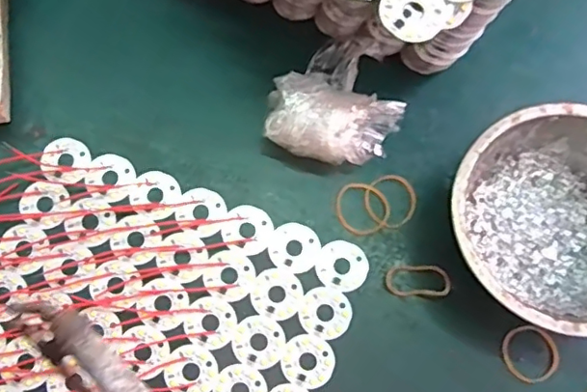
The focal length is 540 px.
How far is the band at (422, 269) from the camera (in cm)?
32.8
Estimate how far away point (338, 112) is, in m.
0.319
